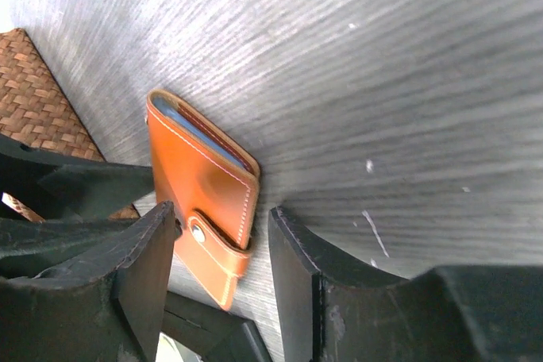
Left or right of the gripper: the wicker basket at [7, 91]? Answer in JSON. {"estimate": "left"}
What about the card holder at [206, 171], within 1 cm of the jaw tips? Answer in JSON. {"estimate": false}
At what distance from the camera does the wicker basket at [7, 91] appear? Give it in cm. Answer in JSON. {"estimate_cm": 31.0}
